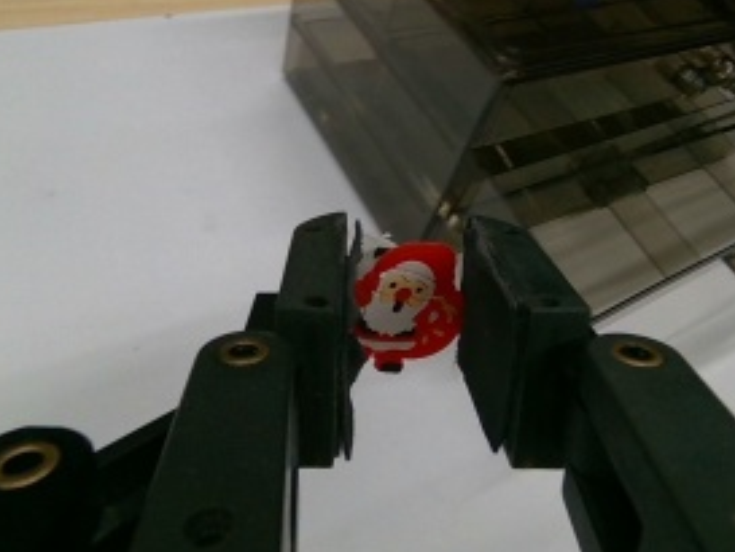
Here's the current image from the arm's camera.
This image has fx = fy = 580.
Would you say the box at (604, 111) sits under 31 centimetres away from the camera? Yes.
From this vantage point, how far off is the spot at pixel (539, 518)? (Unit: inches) The camera is 8.0 inches from the spot at pixel (539, 518).
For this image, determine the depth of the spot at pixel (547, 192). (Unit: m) I'd say 0.292 metres.
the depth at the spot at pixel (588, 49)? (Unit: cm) About 18.7 centimetres.
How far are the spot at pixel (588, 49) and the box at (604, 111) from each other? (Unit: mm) It comes to 43 millimetres.
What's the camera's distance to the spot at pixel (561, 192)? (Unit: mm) The camera is 295 millimetres from the spot at pixel (561, 192).
